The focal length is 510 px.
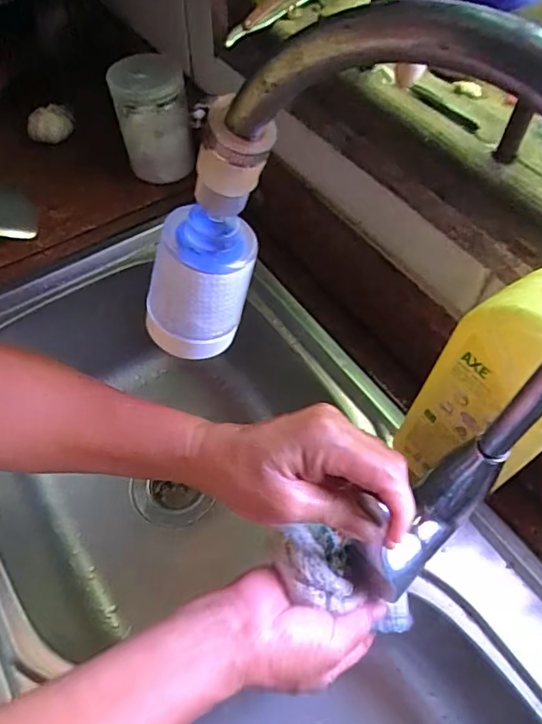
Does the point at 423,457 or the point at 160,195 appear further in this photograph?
the point at 160,195

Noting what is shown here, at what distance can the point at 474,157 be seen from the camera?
362 millimetres

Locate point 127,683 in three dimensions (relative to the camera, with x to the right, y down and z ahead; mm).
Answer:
(-76, 171, 270)

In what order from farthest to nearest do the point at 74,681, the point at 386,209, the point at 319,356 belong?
the point at 319,356 > the point at 386,209 > the point at 74,681

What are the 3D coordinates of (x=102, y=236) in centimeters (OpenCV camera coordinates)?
(-19.9, -14.9, 59.9)

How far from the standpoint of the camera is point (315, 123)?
0.473 metres

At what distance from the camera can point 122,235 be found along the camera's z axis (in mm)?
598

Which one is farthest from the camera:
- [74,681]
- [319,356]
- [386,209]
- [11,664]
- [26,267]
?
[26,267]

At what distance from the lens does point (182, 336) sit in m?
0.283

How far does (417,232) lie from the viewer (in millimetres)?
422

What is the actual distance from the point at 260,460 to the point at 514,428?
0.424ft

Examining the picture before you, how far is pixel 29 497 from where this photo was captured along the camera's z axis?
1.904 ft

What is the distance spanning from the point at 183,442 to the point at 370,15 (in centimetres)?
22.0

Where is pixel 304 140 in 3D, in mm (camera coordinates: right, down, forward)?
(32, -209, 478)

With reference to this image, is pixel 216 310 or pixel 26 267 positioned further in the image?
pixel 26 267

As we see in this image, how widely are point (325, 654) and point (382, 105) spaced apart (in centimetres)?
39.7

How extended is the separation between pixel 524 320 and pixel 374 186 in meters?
0.218

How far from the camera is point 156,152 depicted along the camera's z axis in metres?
0.615

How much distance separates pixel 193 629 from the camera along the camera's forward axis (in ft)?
0.953

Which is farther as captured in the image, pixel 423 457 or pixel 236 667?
pixel 423 457

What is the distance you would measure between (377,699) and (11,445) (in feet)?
1.408

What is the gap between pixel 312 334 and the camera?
0.522m

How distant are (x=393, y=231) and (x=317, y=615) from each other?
0.310 metres
